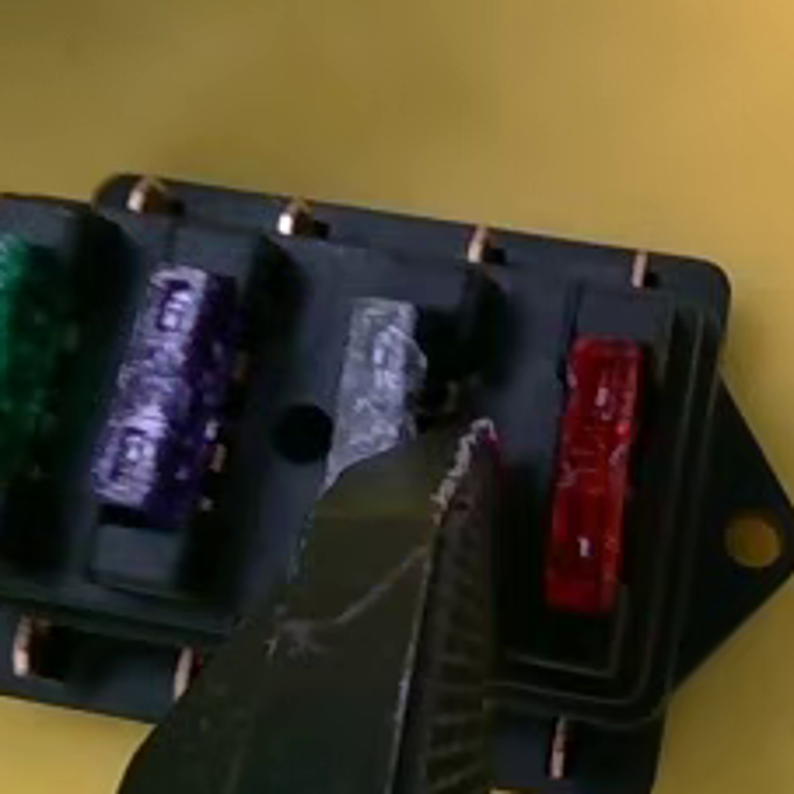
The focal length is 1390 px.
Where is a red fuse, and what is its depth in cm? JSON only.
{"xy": [606, 362], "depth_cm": 12.0}
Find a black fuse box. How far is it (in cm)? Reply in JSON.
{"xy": [99, 606], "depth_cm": 12.1}
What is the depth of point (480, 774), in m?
0.080
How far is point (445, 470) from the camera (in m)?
0.086
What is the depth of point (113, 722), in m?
0.134
